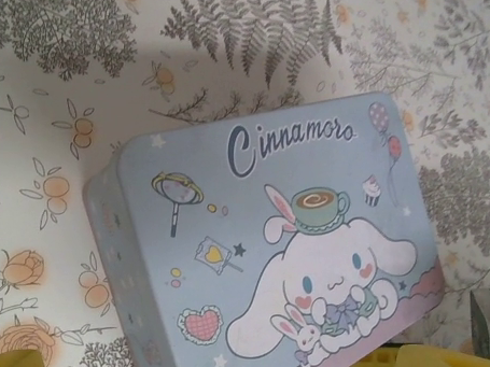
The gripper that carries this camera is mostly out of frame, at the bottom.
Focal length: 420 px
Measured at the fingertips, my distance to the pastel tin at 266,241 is 10 cm.
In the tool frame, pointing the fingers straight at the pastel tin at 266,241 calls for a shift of 2 cm to the right and 2 cm down.
